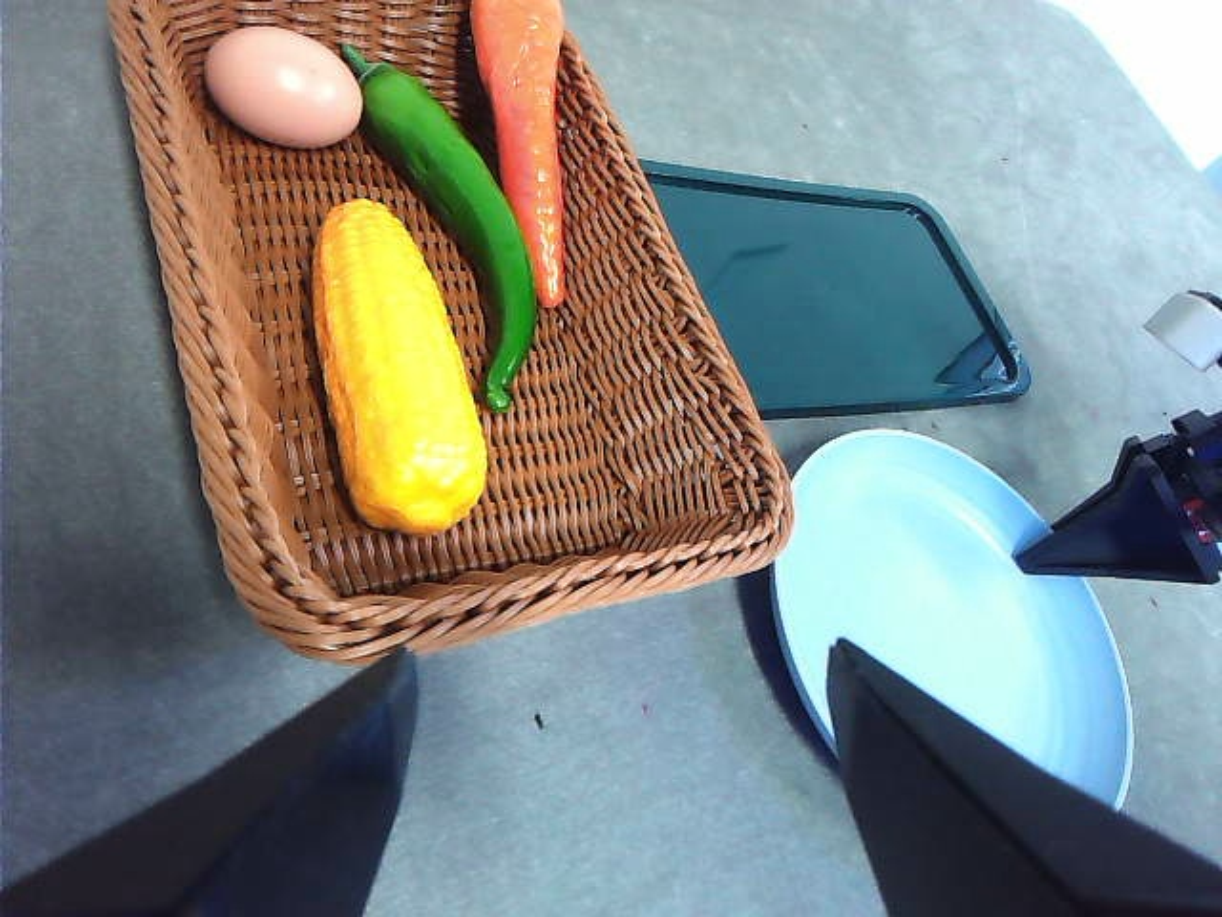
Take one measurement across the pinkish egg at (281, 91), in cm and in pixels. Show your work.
True size ≈ 4.5 cm
Edge pixels: (262, 140), (303, 37)
Size in the image = √((303 − 262)² + (140 − 37)²) = 111 px
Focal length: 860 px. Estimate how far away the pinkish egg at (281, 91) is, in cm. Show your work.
Distance from the camera = focal length × true size / size in the image = 860 × 4.5 / 111 = 34.9 cm
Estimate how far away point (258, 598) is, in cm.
22.9
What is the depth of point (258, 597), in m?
0.230
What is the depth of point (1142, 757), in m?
0.445
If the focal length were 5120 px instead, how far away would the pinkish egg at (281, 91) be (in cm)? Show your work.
Distance from the camera = focal length × true size / size in the image = 5120 × 4.5 / 111 = 207.6 cm
